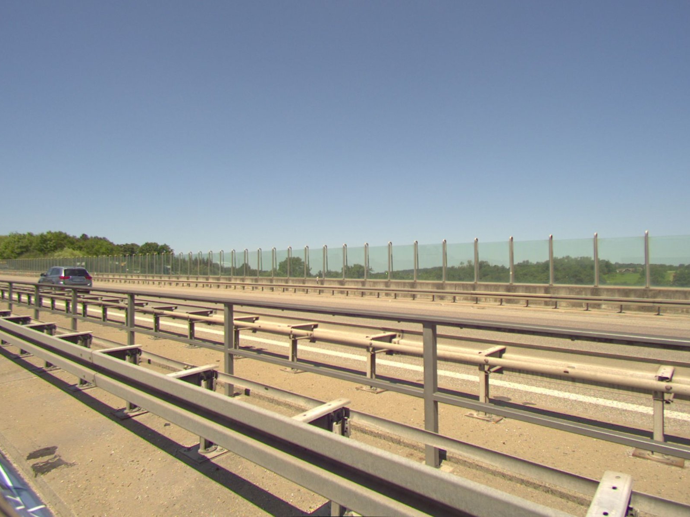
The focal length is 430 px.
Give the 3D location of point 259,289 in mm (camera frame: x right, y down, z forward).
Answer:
(-7363, 2598, 37127)

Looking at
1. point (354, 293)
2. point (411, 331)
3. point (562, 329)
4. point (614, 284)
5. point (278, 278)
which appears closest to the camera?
point (411, 331)

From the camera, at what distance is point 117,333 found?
29.0ft

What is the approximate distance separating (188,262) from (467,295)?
32.1 metres

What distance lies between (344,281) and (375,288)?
291 cm

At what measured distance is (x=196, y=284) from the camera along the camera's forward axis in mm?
41793

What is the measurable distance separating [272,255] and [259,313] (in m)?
20.4

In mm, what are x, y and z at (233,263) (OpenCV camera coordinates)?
(-10466, 396, 40204)

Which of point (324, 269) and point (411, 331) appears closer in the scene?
point (411, 331)

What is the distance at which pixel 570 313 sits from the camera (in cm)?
1938

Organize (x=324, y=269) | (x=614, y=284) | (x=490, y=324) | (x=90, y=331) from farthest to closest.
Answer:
(x=324, y=269), (x=614, y=284), (x=490, y=324), (x=90, y=331)

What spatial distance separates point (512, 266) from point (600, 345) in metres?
13.8

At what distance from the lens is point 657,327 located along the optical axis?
14.1 metres

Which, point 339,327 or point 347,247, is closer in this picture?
point 339,327

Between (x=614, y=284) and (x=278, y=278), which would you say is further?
(x=278, y=278)

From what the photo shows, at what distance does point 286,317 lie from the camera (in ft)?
48.3

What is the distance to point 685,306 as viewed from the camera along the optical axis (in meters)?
17.2

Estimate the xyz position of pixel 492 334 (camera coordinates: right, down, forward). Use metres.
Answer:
(3.75, 1.90, 11.00)

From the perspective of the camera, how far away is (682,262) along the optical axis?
60.1ft

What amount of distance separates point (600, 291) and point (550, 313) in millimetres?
2753

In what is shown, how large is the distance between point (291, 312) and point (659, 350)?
463 inches

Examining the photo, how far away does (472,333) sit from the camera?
1120 cm

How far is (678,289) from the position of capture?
1830cm
